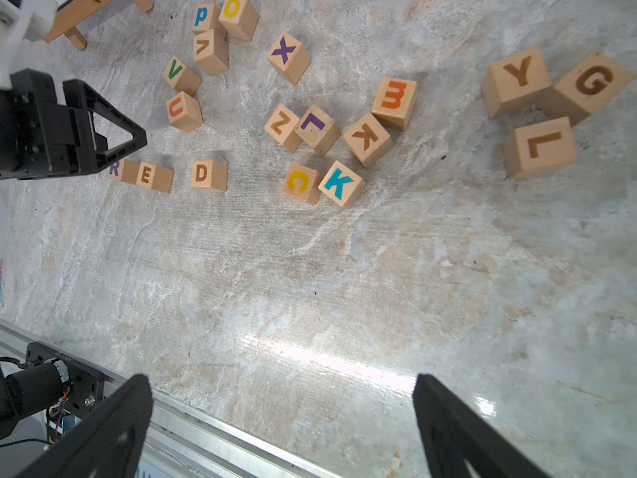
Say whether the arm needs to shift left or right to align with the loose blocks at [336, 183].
Right, judging by the image.
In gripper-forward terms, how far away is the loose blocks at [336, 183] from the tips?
Estimated 7.1 in.
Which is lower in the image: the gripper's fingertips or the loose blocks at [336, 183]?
The gripper's fingertips are lower in the image.
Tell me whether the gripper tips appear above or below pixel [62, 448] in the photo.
The gripper tips appear above pixel [62, 448] in the photo.
